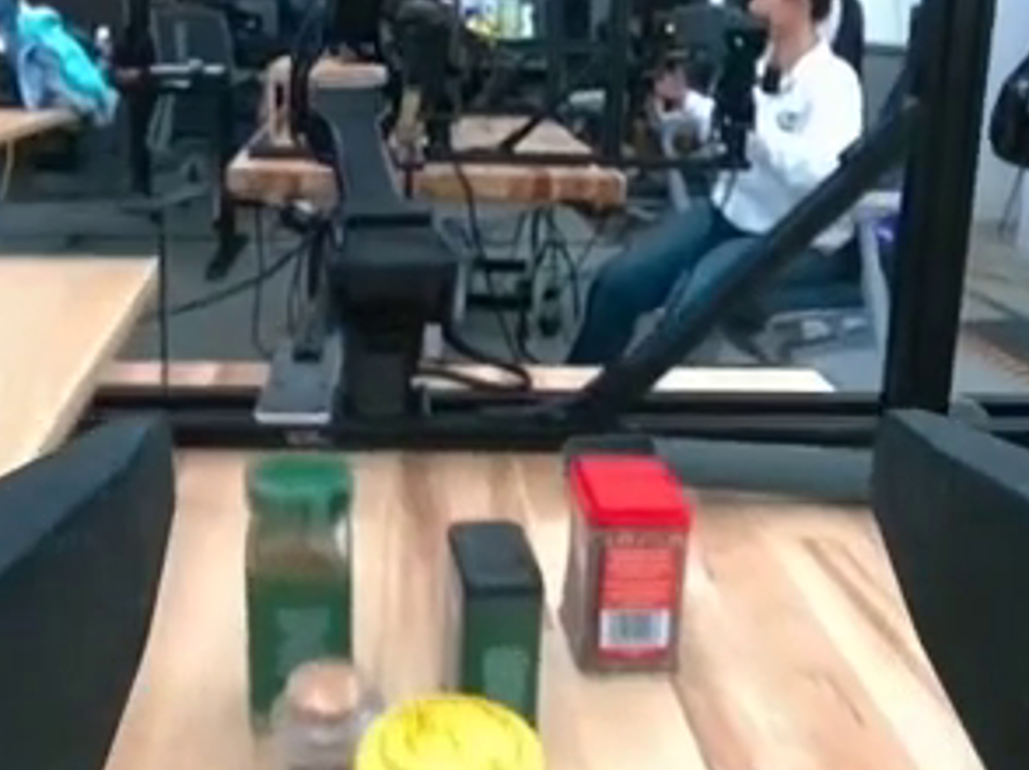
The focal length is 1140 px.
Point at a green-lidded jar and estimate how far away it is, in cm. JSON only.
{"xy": [302, 481], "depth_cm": 45.5}
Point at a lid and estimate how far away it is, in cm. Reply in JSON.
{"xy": [449, 761], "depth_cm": 28.6}
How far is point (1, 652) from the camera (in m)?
0.073
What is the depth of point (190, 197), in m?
4.946
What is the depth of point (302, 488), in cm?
45.0
